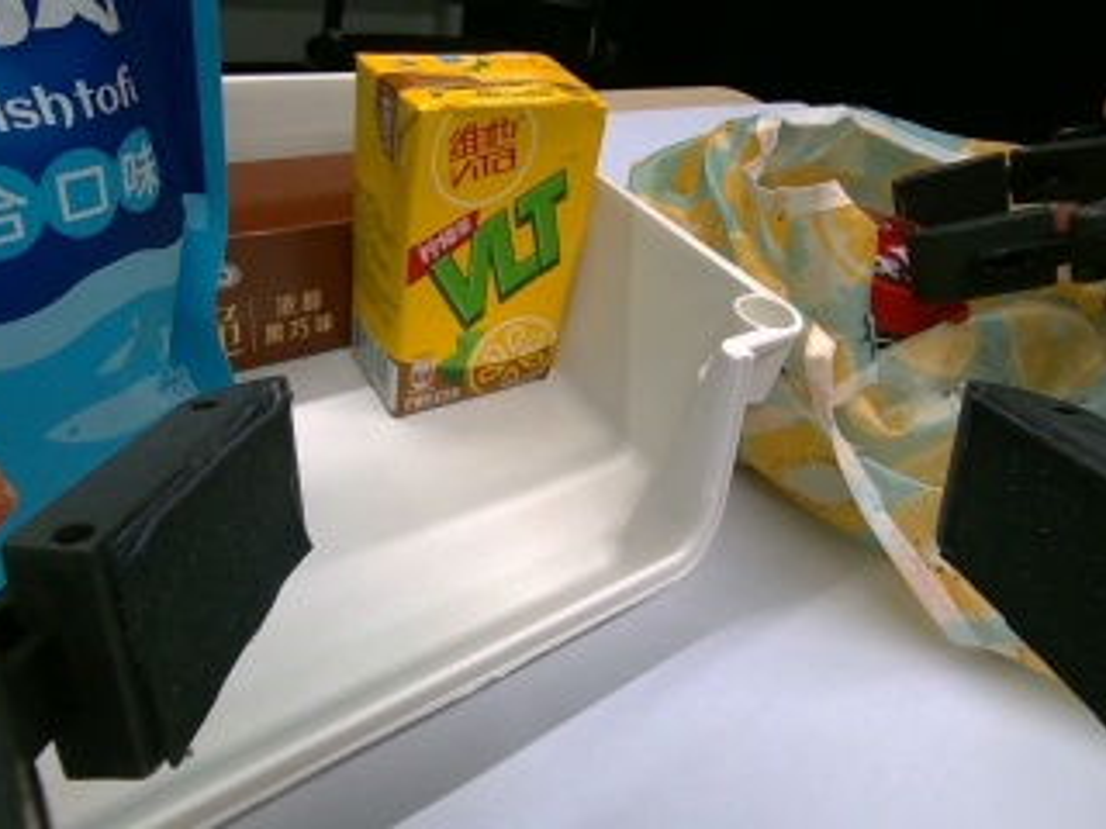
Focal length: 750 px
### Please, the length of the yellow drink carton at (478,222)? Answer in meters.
0.110

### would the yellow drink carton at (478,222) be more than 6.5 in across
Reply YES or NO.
NO

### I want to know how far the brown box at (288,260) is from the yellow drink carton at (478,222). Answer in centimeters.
6.7

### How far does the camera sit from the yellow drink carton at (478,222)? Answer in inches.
8.9

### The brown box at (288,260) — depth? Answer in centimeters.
24.4

